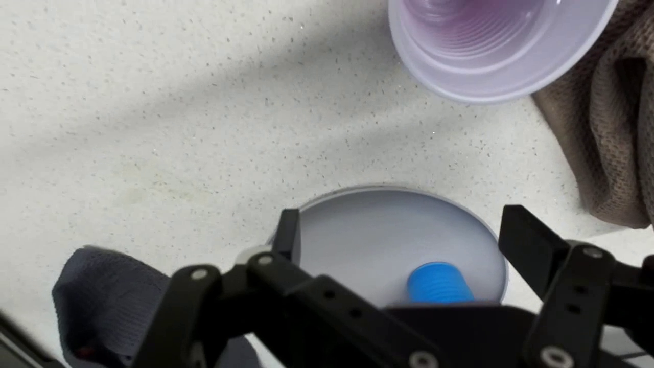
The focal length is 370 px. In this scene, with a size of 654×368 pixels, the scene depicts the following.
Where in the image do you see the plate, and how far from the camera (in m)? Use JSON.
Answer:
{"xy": [357, 240], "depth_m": 0.380}

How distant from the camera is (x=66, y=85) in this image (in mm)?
304

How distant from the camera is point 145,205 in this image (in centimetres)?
36.9

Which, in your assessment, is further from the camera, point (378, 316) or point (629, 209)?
point (629, 209)

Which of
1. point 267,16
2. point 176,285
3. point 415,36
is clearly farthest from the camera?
point 267,16

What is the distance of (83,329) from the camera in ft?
1.395

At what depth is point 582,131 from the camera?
306 millimetres

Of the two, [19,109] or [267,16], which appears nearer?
[267,16]

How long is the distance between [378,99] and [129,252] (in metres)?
0.312

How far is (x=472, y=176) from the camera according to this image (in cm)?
33.7

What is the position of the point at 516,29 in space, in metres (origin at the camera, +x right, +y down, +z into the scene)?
(0.101, -0.082, 0.203)

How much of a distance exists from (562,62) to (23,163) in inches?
16.95

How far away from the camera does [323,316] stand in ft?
0.273

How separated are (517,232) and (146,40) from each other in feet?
0.926

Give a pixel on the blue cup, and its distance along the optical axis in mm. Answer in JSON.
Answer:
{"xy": [439, 283], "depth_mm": 365}

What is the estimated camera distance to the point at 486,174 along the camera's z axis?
33.6 cm

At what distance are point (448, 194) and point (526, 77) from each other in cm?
18.3

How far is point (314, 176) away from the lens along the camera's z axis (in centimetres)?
34.3

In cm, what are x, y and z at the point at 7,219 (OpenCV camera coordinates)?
(-33.3, 4.1, 38.5)
